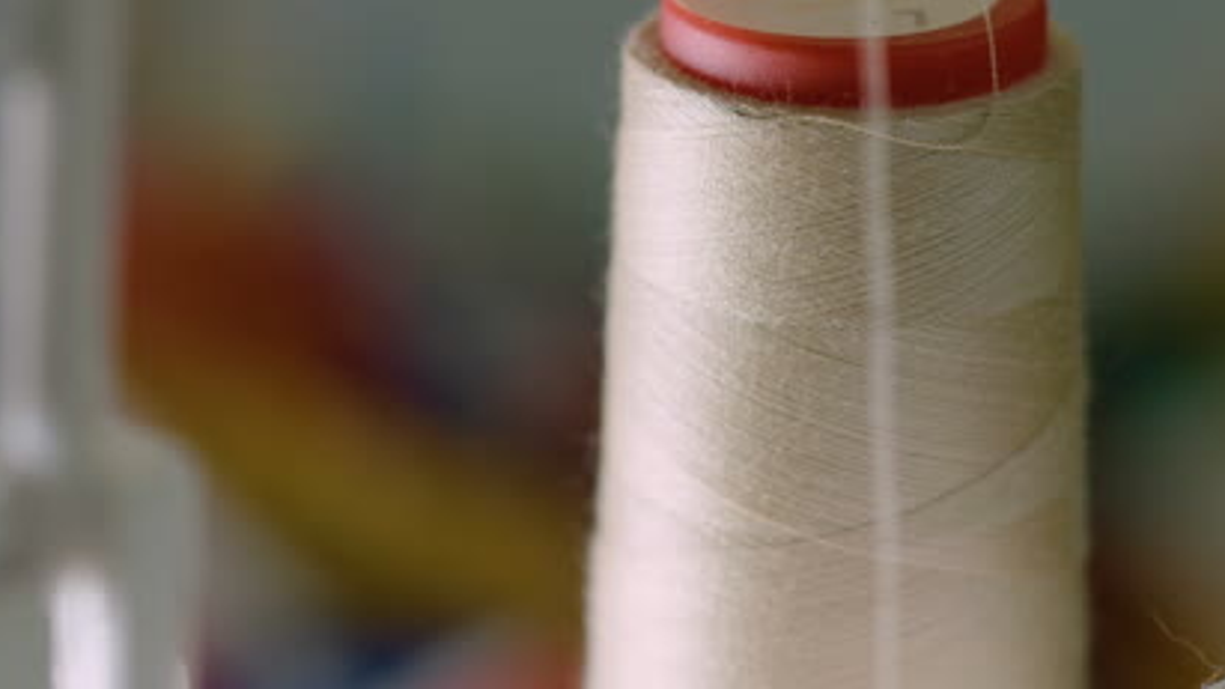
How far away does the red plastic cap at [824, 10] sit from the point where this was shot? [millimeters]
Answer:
288 mm
